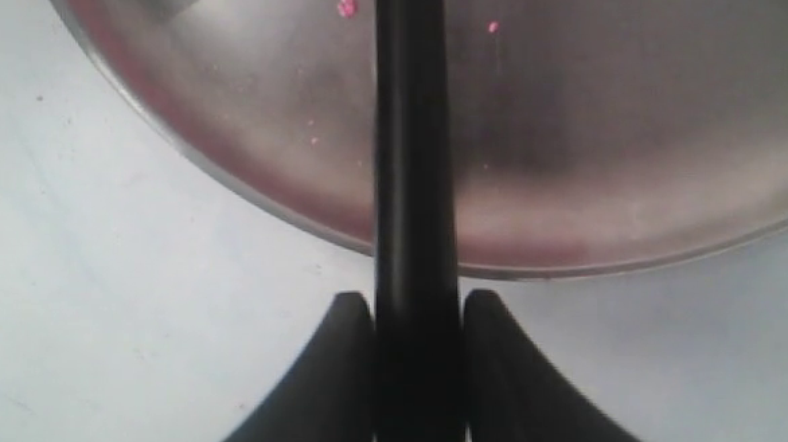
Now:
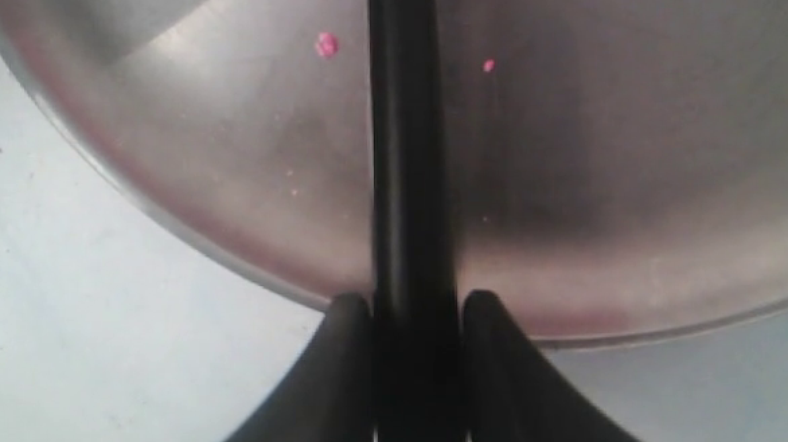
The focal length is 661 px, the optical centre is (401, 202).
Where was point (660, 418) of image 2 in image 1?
[638, 353]
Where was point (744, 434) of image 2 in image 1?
[712, 368]
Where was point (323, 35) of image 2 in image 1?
out of view
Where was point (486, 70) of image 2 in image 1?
[490, 31]
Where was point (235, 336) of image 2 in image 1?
[254, 275]
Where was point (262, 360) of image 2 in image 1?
[278, 297]
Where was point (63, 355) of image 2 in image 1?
[92, 291]
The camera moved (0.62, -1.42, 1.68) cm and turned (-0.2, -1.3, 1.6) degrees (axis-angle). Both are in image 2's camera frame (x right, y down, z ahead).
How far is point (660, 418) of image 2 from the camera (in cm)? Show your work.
Same point in image 1: (638, 353)
Lens distortion: small
With the camera's turn undone = (638, 353) rotated by (0.2, 1.3, -1.6) degrees = (659, 345)
Shift in y = 345 − 418 = -73 px
Pixels from centre = 345 − 202 = 143 px
Depth = (focal length × move down − pixels from centre × move ahead) / shift = (661 × (-1.42) − 143 × 1.68) / (-73) = (-938.62 − 240.24) / (-73) = -1178.86 / (-73) = 16.1 cm
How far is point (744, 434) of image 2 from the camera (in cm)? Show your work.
Same point in image 1: (712, 368)
Lens distortion: small
With the camera's turn undone = (712, 368) rotated by (0.2, 1.3, -1.6) degrees = (735, 358)
Shift in y = 358 − 434 = -76 px
Pixels from centre = 358 − 202 = 156 px
Depth = (focal length × move down − pixels from centre × move ahead) / shift = (661 × (-1.42) − 156 × 1.68) / (-76) = (-938.62 − 262.08) / (-76) = -1200.7 / (-76) = 15.8 cm
